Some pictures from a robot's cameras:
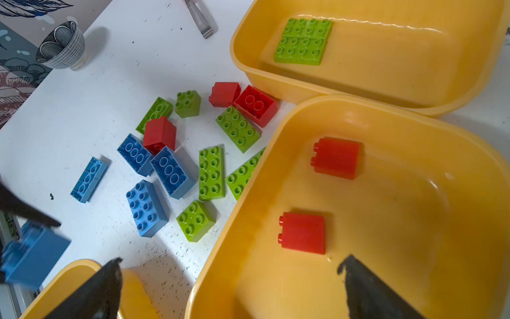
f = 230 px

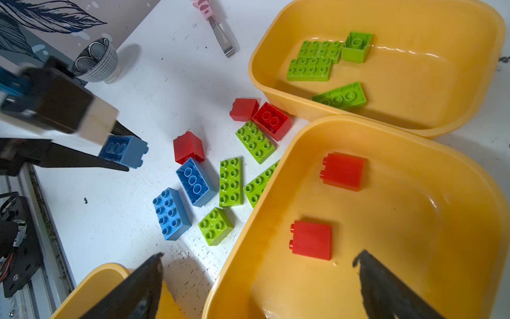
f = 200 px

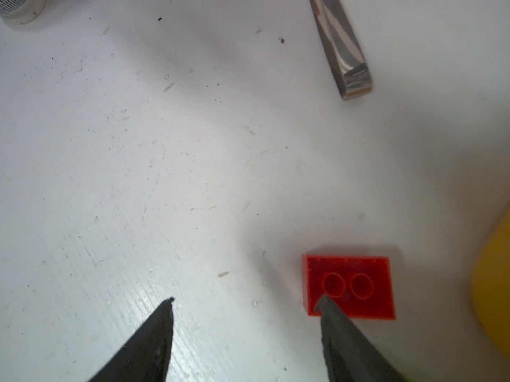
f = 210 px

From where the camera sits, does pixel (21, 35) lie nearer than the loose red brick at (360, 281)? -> Nope.
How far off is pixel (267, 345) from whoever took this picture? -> 14.5 centimetres.
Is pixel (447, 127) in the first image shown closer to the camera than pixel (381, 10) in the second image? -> Yep.
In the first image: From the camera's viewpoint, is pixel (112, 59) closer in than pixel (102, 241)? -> Nope.
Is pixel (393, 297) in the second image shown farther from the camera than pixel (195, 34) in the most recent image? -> Nope.
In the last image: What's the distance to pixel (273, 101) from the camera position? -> 18.0 centimetres.
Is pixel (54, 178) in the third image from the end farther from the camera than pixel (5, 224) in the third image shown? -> Yep.
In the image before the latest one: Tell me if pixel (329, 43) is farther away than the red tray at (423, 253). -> Yep.
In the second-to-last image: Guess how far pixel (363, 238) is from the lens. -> 20.7 centimetres.
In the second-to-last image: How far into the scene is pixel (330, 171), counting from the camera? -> 22.5 centimetres.
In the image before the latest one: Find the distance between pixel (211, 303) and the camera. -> 18.2 centimetres.
